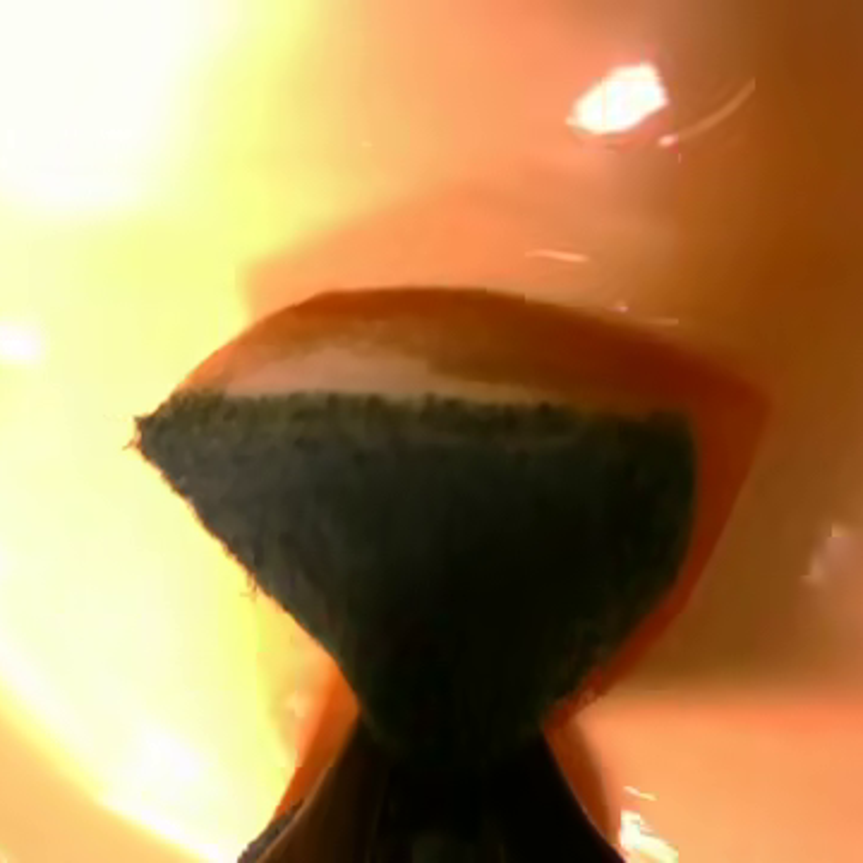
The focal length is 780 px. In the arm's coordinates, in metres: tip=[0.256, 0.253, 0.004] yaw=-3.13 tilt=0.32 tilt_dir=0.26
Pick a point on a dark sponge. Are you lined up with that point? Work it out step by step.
Dark sponge: at (456, 528)
Spot straight below the gripper: (472, 635)
Gap right in the picture ≈ 0.002 m
Gap up in the picture ≈ 0.029 m
Picture right, in the arm's axes = (cos(yaw), sin(yaw)) = (cos(-3.13), sin(-3.13)) = (-1.000, -0.012)
Picture up, in the arm's axes = (-sin(yaw), cos(yaw)) = (0.012, -1.000)
Move = gap right × picture right + gap up × picture up = 0.002 × (-1.000, -0.012) + 0.029 × (0.012, -1.000) = (-0.002, -0.029) m
Goal = tip + move = (0.256, 0.253) + (-0.002, -0.029) = (0.254, 0.224) m
Length of the move = √((-0.002)² + (-0.029)²) = 0.029 m
Lined up (within 0.02 m)? 0.029 ≥ 0.02, so no
